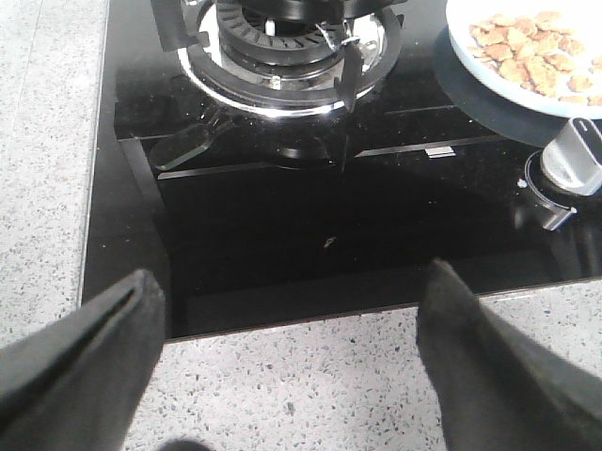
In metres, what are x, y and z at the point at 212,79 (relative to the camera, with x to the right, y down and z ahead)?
(-0.067, -0.094, 0.346)

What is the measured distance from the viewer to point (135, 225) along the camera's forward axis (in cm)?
29.0

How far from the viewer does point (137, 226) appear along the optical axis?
0.289m

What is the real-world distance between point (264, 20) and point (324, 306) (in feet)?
0.733

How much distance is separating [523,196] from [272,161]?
170 millimetres

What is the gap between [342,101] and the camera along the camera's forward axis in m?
0.341

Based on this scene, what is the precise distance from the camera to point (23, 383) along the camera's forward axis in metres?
0.064

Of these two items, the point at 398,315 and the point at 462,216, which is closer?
the point at 398,315

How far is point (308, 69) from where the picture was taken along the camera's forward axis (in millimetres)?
348

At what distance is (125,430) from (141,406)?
0.502 feet

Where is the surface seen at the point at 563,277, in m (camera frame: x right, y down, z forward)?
(0.156, 0.043, 0.277)

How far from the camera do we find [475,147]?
0.332 metres

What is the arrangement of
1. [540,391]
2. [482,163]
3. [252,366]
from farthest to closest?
[482,163] > [252,366] > [540,391]

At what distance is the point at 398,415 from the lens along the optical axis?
9.23 inches

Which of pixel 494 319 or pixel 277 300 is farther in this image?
pixel 277 300

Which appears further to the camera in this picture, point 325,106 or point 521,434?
point 325,106

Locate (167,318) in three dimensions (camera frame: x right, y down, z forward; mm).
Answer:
(-74, 63, 257)

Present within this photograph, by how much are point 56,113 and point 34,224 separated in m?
0.096

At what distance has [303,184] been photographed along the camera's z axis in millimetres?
310

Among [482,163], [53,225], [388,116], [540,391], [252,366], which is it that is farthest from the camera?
[388,116]

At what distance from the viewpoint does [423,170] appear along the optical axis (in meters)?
0.319

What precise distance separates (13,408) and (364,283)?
0.224m

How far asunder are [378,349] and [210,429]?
0.096 meters
